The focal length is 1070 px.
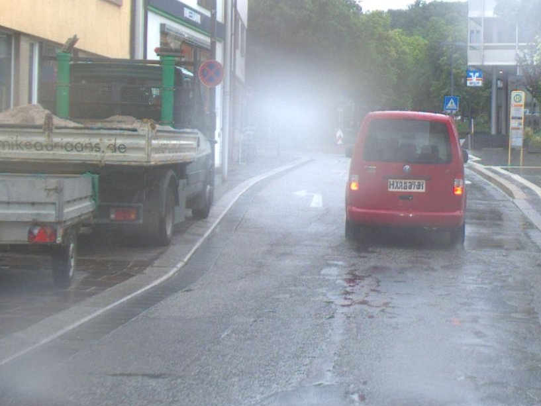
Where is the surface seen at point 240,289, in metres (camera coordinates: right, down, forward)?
(-0.28, 0.80, 10.64)

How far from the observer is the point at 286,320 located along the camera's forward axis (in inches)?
350

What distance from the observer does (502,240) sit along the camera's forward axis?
46.0 ft

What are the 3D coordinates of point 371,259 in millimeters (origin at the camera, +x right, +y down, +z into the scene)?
(1253, 665, 13257)

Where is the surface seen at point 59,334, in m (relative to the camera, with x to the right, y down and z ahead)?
(-1.77, 1.05, 9.55)

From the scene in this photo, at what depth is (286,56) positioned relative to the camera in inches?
2408

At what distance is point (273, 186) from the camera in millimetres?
27173

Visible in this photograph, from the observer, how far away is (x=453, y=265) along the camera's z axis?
14189mm

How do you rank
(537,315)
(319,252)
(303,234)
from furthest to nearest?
(303,234) → (319,252) → (537,315)

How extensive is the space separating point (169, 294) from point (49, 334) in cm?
118

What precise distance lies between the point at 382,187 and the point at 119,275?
14.6 ft

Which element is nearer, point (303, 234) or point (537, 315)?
point (537, 315)

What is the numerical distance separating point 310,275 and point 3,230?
358cm

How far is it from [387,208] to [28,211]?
6059mm

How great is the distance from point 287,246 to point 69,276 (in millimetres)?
5296

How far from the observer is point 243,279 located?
1138 centimetres

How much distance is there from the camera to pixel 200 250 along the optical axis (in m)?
13.7

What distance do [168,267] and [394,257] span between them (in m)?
3.33

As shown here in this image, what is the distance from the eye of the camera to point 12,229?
952 centimetres

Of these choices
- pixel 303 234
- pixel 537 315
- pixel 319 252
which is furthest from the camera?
pixel 303 234

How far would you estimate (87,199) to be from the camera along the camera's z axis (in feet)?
35.3

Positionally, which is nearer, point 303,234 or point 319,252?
point 319,252
